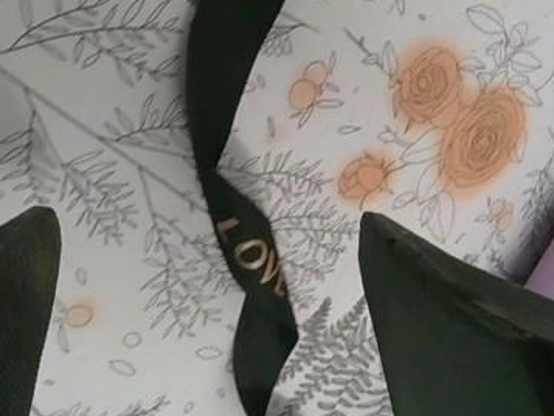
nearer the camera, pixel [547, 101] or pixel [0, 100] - pixel [0, 100]
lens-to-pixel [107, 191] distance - 6.8 inches
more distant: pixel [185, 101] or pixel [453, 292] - pixel [185, 101]
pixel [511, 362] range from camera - 3.1 inches
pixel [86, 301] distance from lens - 7.3 inches
